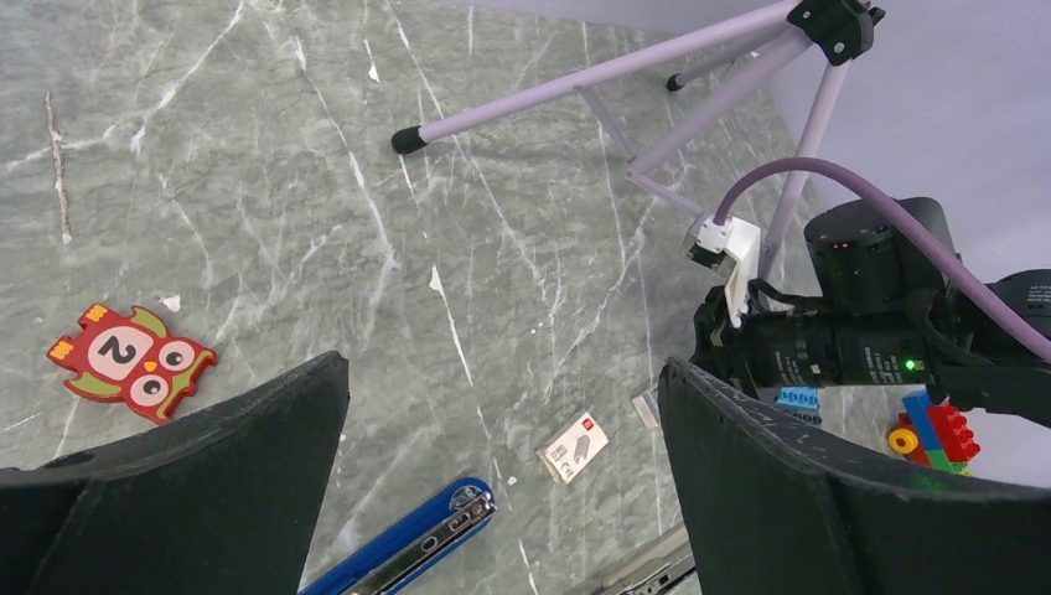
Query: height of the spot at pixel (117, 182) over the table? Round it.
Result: It's 0 centimeters up.
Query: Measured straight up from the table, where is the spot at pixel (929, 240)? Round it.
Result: It's 26 centimeters up.
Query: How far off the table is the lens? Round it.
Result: The camera is at 38 centimeters.
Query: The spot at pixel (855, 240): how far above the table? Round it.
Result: Its height is 23 centimeters.
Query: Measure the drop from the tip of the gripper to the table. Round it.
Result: The tips are 25 centimeters up.
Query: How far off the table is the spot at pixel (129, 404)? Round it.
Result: It's 2 centimeters up.
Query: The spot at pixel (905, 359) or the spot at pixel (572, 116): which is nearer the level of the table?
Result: It's the spot at pixel (572, 116).
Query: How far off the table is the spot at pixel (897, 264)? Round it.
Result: It's 23 centimeters up.
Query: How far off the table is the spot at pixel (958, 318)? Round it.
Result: Its height is 24 centimeters.
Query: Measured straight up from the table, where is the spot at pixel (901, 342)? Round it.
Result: Its height is 21 centimeters.
